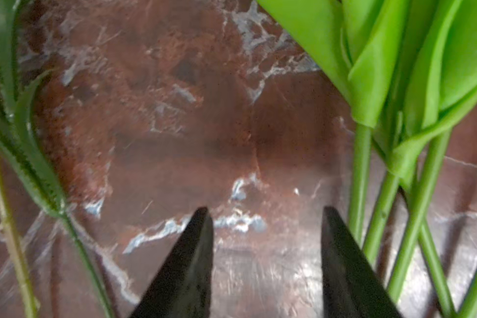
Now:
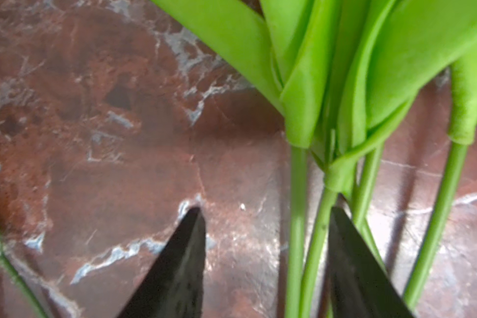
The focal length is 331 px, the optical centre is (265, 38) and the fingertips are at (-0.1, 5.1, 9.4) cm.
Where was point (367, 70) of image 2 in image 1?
[444, 47]
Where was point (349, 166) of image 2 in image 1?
[414, 152]
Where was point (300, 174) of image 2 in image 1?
[362, 156]
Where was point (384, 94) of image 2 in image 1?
[459, 73]
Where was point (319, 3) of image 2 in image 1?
out of view
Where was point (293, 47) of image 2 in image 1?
[367, 23]
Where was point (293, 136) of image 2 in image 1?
[360, 114]
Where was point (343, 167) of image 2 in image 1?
[410, 150]
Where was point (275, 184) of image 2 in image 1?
[330, 171]
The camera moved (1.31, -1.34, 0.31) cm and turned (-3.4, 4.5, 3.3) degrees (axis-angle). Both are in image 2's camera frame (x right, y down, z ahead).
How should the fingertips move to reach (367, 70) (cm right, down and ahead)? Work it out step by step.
In image 1: (444, 47)
Lens distortion: small
Without the rotation = (444, 47) rotated by (3.4, -4.5, -3.3) degrees = (412, 18)
Shift in y = 18 - 70 = -52 px
Pixels from centre = 18 - 38 = -20 px
Depth = (focal length * move down - pixels from centre * move ahead) / shift = (331 * (-1.34) - (-20) * 0.31) / (-52) = (-443.54 - (-6.2)) / (-52) = -437.34 / (-52) = 8.4 cm
Right of the camera = (x - centre x) * depth / focal length = (367 - 265) * 8.4 / 331 = 2.6 cm
Down from the camera = (y - centre y) * depth / focal length = (70 - 38) * 8.4 / 331 = 0.8 cm
From the fingertips = (right, down, depth) - fingertips = (2.6, 0.8, 8.4) - (-0.1, 5.1, 9.4) = (2.7, -4.3, -1.0) cm
Between the fingers? no
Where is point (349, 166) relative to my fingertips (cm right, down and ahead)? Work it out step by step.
In image 1: (414, 152)
Lens distortion: small
Without the rotation = (414, 152) rotated by (3.4, -4.5, -3.3) degrees = (387, 120)
Shift in y = 120 - 166 = -46 px
Pixels from centre = 120 - 38 = 82 px
Depth = (focal length * move down - pixels from centre * move ahead) / shift = (331 * (-1.34) - 82 * 0.31) / (-46) = (-443.54 - 25.42) / (-46) = -468.96 / (-46) = 10.2 cm
Right of the camera ≈ 2.6 cm
Down from the camera ≈ 3.7 cm
From the fingertips = (right, down, depth) - fingertips = (2.6, 3.7, 10.2) - (-0.1, 5.1, 9.4) = (2.7, -1.4, 0.8) cm
Between the fingers? maybe
